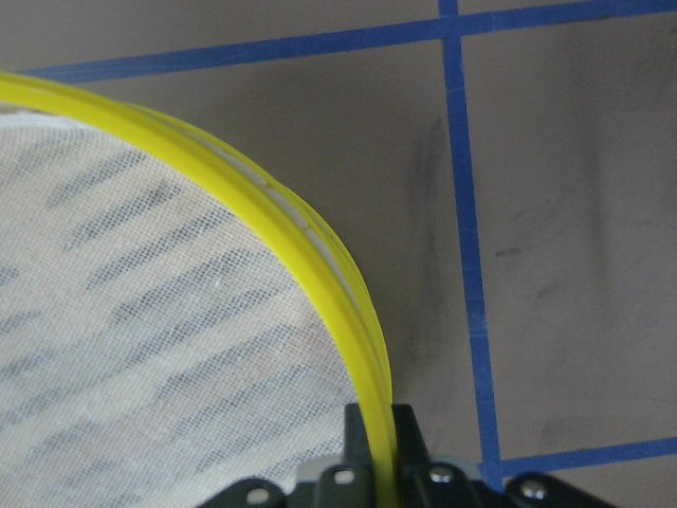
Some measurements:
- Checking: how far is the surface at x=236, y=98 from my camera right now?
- 25.0 centimetres
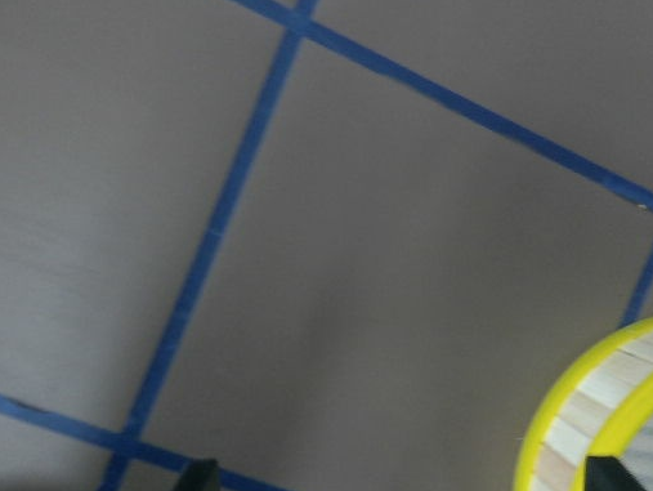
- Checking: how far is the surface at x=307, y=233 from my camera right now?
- 32.2 centimetres
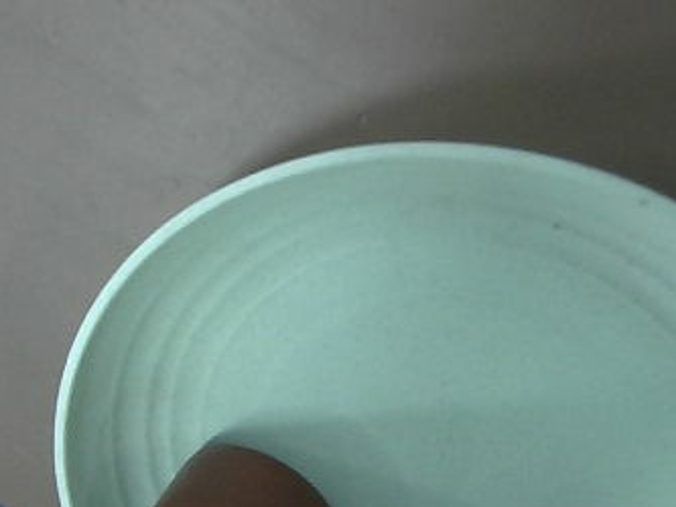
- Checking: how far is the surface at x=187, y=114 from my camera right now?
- 22.4 centimetres
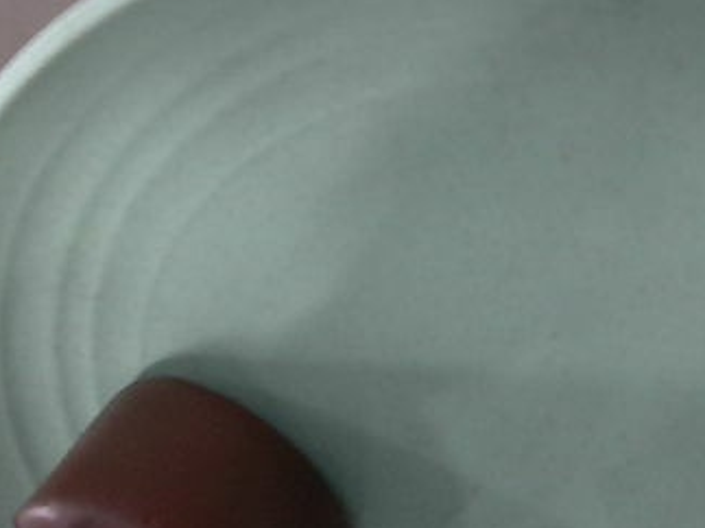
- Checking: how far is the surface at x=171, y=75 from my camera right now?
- 13.0 centimetres
